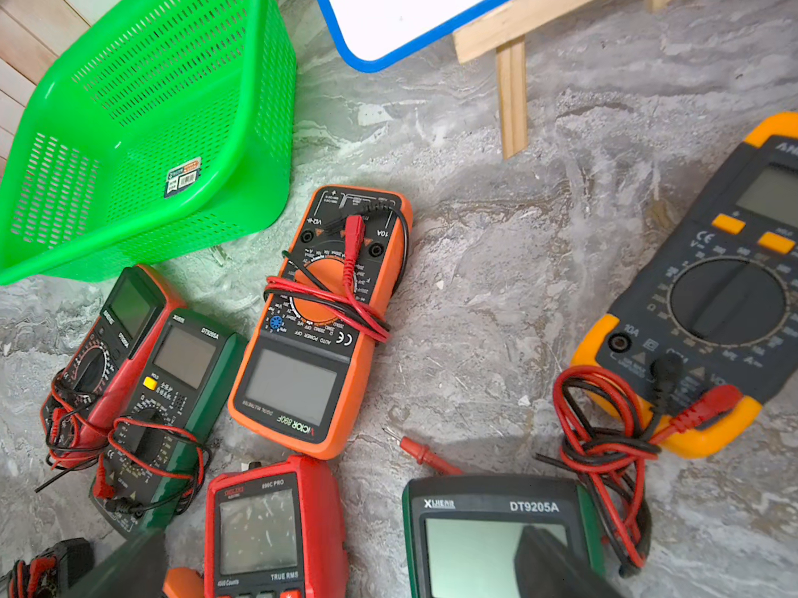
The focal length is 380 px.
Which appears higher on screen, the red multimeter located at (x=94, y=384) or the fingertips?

The red multimeter located at (x=94, y=384) is higher in the picture.

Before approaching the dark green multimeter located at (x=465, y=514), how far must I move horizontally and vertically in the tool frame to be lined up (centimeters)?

Shift 6.0 cm right and 7.1 cm down.

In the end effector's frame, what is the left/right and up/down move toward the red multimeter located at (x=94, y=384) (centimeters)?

It's 24.1 cm left and 11.5 cm down in the gripper's frame.

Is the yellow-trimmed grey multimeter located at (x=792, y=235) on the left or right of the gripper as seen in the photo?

Hmm, right.

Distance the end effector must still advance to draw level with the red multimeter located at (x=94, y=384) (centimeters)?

I'd say 24.5 cm.

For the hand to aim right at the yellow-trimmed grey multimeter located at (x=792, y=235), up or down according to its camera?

Up, in the image.

